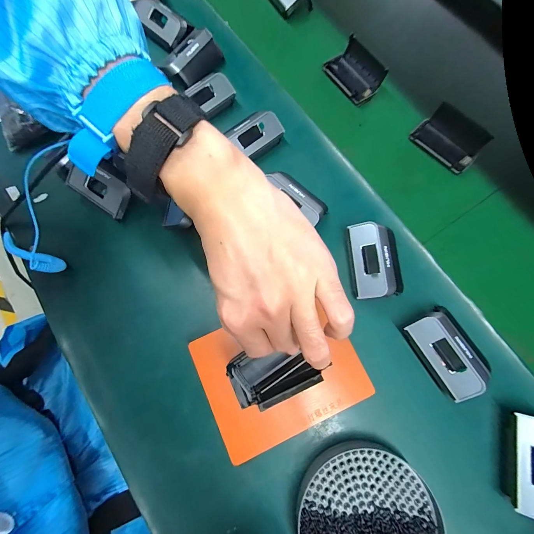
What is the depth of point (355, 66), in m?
0.33
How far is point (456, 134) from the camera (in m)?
0.31
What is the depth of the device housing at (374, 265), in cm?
27.5
